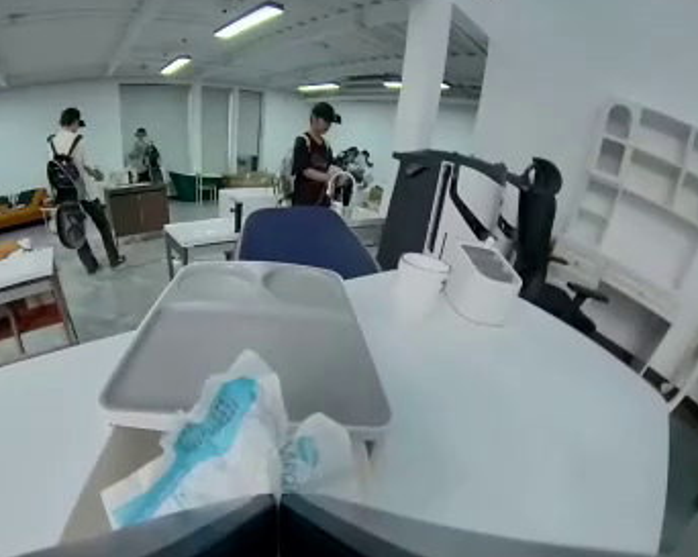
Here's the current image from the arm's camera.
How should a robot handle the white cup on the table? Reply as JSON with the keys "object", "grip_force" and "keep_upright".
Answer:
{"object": "white cup", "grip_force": "gentle", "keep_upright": true}
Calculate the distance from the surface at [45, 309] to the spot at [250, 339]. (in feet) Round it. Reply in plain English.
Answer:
About 6 feet apart.
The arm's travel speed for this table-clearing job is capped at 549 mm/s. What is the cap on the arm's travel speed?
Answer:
549 mm/s
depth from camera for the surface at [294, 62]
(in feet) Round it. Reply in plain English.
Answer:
The camera is 15 feet from the surface at [294, 62].
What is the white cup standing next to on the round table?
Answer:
The white cup is next to a white box-shaped container with a grey top.
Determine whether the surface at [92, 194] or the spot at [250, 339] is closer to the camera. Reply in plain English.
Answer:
the spot at [250, 339]
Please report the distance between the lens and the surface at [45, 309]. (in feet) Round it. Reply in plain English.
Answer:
4 feet from the camera.
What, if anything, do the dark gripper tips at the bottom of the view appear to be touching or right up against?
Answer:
crumpled white and blue packaging
